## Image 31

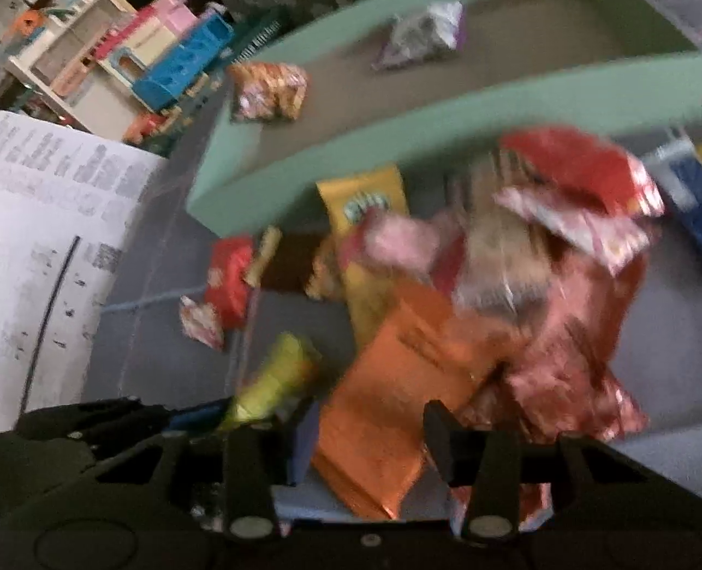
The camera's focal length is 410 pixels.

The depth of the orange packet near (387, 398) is 18 cm.
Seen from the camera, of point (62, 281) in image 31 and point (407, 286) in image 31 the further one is point (62, 281) in image 31.
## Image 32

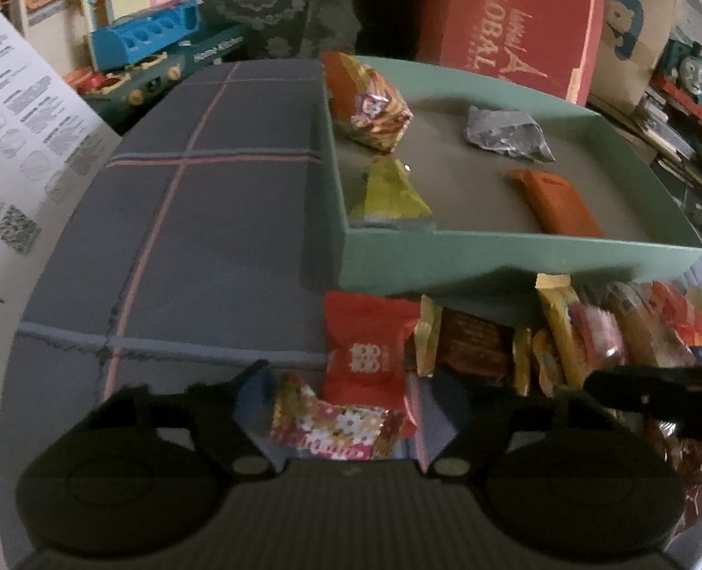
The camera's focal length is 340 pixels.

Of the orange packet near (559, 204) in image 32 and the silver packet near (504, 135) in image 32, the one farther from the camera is the silver packet.
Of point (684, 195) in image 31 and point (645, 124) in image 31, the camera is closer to point (684, 195) in image 31.
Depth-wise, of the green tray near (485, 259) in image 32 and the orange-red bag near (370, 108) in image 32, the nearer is the green tray.
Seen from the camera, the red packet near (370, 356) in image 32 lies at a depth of 16 cm.
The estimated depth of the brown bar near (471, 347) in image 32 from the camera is 18 cm.
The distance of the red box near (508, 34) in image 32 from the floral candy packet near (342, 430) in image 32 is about 64 cm.
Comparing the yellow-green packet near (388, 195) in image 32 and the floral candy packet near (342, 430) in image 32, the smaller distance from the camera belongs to the floral candy packet.
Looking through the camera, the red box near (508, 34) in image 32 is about 43 cm away.
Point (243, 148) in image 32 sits 27 cm from the camera.
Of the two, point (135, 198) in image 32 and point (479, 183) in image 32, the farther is point (479, 183) in image 32.
